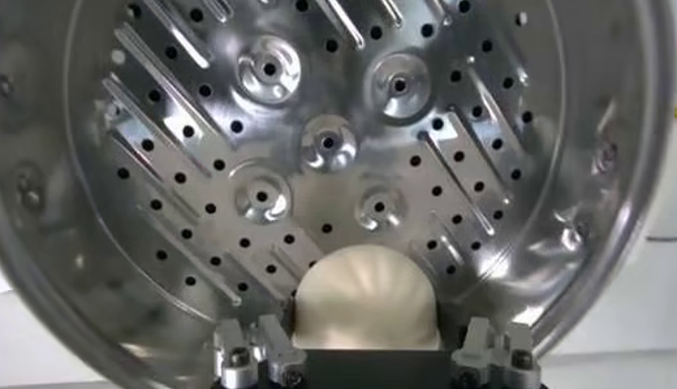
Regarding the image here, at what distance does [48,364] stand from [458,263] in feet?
1.410

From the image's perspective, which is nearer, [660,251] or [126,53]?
[126,53]

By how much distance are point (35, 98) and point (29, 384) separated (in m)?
0.385

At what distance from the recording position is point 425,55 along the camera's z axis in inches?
9.32

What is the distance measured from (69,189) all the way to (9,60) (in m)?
0.072

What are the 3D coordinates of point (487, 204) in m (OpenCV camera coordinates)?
(0.094, 0.007, 0.270)

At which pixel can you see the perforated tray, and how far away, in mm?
(317, 137), 248 mm

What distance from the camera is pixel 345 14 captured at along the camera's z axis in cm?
22.6

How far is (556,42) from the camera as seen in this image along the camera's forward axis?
0.238m

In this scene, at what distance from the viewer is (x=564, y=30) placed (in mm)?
232

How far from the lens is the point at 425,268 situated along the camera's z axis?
0.924 ft

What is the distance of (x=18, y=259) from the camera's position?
0.188 meters

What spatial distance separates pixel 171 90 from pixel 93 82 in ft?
0.129

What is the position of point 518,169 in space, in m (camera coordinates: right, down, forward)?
(0.112, -0.015, 0.265)

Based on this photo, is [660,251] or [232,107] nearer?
[232,107]

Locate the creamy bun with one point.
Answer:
[366, 299]

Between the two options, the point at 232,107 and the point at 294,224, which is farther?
the point at 294,224

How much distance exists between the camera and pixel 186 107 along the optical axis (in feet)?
0.778

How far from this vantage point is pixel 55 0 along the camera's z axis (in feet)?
0.659
